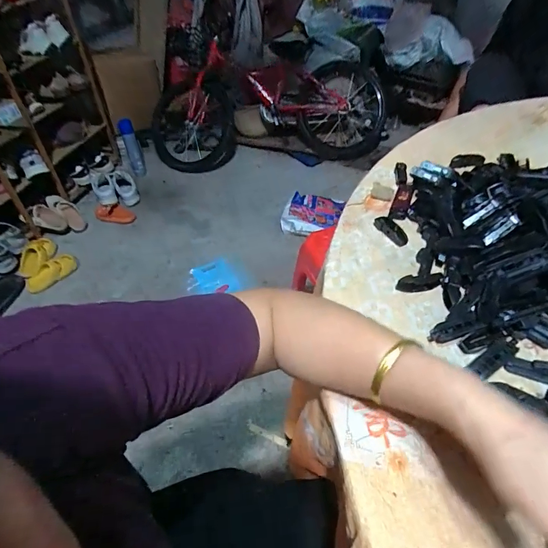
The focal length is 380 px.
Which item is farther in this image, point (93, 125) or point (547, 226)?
point (93, 125)

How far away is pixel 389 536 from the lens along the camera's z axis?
269mm

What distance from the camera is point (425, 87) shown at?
89.17 inches

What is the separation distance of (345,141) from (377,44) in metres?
0.70

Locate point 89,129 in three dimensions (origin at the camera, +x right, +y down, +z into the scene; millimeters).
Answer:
(-725, -567, 1479)

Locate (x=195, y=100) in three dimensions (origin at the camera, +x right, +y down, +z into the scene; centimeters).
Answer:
(-35.6, -78.6, 171.1)

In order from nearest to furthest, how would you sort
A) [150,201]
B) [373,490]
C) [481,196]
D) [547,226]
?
[373,490] < [547,226] < [481,196] < [150,201]

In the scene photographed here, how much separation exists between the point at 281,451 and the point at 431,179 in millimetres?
808

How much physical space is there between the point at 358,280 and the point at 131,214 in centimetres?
126.4

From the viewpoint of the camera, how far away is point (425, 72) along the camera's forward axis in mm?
2199

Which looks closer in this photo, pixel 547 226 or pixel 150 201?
pixel 547 226

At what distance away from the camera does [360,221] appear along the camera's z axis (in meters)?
0.50

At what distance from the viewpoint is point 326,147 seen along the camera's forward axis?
2.04 metres

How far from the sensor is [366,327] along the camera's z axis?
31.5 centimetres

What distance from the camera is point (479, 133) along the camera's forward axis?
0.68 m

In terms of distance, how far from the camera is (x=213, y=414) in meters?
1.06

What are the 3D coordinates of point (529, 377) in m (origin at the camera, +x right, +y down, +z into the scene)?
(0.230, 0.094, 0.341)

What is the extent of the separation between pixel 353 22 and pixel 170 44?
1081 millimetres

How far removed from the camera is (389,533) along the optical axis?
0.27 metres

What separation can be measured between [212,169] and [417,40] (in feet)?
4.46

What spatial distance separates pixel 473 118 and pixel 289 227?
89.6 cm

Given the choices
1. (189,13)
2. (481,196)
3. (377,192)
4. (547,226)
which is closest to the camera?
(547,226)

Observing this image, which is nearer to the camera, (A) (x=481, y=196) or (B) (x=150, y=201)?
(A) (x=481, y=196)
